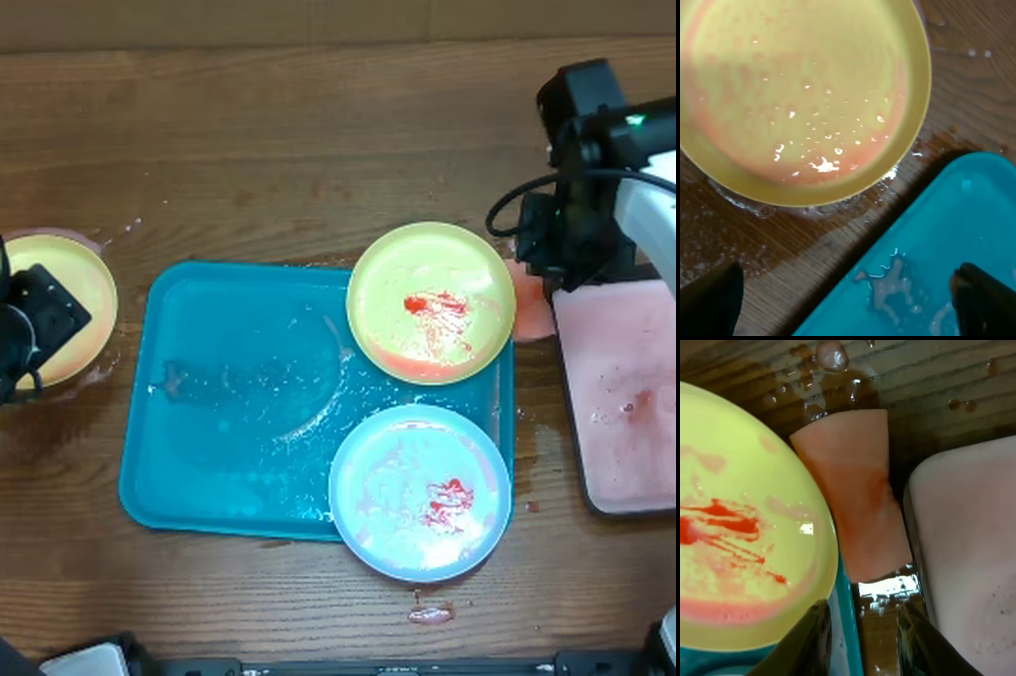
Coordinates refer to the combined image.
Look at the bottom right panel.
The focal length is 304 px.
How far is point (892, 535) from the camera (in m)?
0.176
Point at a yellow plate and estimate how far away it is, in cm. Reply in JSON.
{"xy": [688, 508], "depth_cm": 18.8}
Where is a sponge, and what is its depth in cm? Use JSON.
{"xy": [852, 489], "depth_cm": 16.5}
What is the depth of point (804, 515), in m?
0.180
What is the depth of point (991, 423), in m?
0.179
